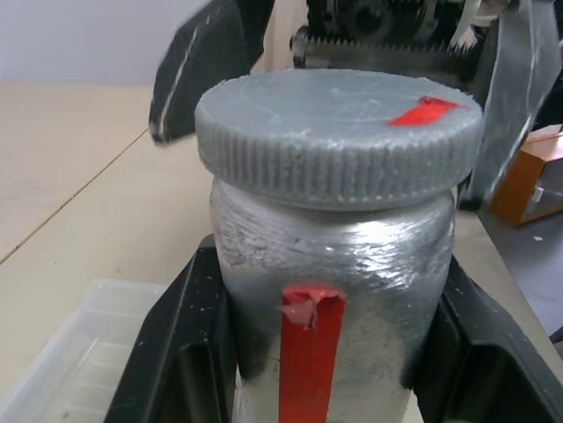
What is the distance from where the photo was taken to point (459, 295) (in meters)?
0.07

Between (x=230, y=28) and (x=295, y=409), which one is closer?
(x=295, y=409)

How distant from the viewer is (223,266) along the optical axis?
0.07 metres

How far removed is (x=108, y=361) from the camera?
20.6cm

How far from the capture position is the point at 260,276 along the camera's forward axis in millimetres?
60

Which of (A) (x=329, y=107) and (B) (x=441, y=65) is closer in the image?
(A) (x=329, y=107)

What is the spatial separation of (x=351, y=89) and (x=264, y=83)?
0.02 metres

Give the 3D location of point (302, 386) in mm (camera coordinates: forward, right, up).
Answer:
(66, 4, -31)

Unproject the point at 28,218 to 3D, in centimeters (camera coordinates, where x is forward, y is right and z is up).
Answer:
(33.2, -22.8, -0.6)

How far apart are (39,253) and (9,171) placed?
0.571 feet

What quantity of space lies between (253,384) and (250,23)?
9.7cm

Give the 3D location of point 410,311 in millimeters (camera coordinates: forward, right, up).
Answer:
(61, 21, -16)

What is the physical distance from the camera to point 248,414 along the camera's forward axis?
3.27 inches

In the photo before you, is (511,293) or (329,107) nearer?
(329,107)

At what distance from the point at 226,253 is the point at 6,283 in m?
0.28

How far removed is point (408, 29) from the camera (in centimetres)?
10.6

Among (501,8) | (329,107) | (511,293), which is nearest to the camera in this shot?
(329,107)

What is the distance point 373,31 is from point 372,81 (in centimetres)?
4.6

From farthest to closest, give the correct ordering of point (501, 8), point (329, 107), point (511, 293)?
point (511, 293)
point (501, 8)
point (329, 107)

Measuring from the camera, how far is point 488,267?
288 millimetres

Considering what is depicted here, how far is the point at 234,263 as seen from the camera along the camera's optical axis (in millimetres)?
63

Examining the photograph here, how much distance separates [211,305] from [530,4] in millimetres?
95

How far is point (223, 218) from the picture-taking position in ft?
0.20
